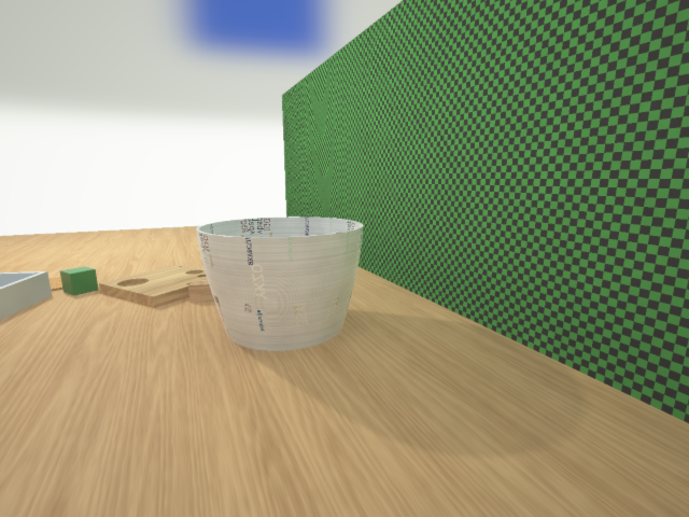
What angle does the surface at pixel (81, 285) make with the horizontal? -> around 90°
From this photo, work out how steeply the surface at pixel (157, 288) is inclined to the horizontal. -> around 0°
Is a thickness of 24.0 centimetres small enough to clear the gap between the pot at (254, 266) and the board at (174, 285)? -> no
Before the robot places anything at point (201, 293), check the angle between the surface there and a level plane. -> around 90°
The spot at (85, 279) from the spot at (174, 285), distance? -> around 17.4 centimetres
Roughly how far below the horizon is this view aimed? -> around 12°
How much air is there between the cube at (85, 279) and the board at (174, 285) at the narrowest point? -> around 2.5 centimetres
